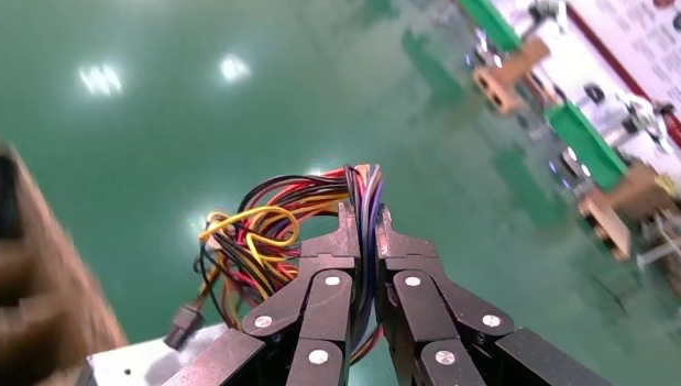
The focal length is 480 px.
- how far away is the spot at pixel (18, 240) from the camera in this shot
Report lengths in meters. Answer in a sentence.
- The estimated depth of the spot at pixel (18, 240) from the camera is 0.457 m.
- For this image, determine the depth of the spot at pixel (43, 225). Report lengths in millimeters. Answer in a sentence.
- From the viewpoint of this photo, the spot at pixel (43, 225) is 457 mm away.
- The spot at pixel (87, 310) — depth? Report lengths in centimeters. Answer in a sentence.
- From where the picture was taken, the spot at pixel (87, 310) is about 43.9 cm away.
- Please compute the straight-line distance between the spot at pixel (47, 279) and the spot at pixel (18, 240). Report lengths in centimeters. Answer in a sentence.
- The distance of the spot at pixel (47, 279) from the spot at pixel (18, 240) is about 4.9 cm.
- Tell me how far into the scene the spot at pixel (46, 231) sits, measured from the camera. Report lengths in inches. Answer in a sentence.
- The camera sees the spot at pixel (46, 231) at a depth of 17.9 in.
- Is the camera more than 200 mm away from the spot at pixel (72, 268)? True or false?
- true
